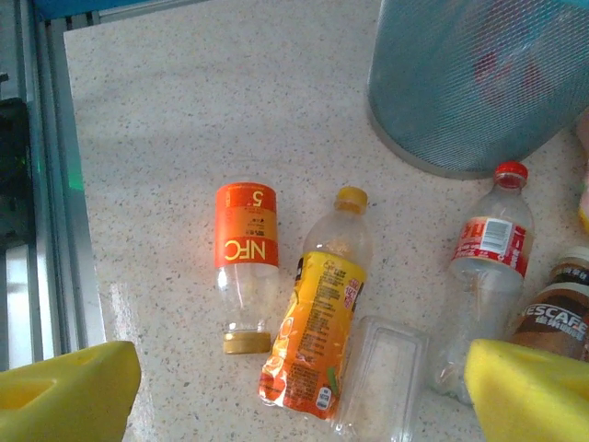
Query: Where in the image do you see a yellow-capped bottle, and how far from the camera (in m)? (Use "skip" if it's out of view.)
Result: [322, 318], 0.283 metres
Query: Tell me the actual length of the orange NFC bottle. (Use "skip" if it's out of view.)
Result: About 0.148 metres.
